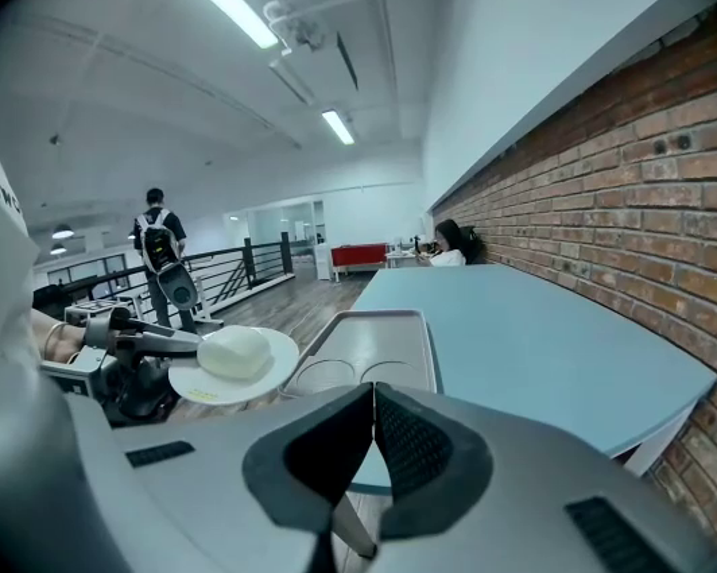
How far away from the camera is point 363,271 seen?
16.589 ft

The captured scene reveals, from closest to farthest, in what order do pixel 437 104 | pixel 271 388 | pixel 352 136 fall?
1. pixel 271 388
2. pixel 437 104
3. pixel 352 136

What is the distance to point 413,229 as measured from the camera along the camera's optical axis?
4.393 metres

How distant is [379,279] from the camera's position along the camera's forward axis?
104.8cm

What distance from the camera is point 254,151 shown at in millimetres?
4352

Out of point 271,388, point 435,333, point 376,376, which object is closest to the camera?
point 271,388

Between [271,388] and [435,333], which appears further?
[435,333]

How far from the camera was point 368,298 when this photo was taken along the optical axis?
0.760 metres

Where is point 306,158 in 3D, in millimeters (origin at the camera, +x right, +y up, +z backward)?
(-1323, 3132, -4480)

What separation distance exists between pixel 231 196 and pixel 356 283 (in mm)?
4449

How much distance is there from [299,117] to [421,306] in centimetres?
428.6

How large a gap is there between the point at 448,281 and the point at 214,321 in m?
3.170

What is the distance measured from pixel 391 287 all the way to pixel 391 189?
411.8 centimetres

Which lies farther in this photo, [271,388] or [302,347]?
[302,347]

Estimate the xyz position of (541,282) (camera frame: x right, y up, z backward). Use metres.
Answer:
(0.780, 0.015, -0.679)

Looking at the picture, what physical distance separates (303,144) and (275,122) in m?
1.205

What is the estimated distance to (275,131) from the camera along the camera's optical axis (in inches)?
135.78

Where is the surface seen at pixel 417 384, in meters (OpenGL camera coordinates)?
(0.083, -0.144, -0.271)

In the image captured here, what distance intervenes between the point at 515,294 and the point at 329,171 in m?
4.927

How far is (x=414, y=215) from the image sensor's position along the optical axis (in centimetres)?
431.3

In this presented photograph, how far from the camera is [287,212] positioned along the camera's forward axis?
5.169 meters

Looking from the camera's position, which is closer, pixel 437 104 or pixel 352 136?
pixel 437 104

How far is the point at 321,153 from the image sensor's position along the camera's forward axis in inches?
172.63
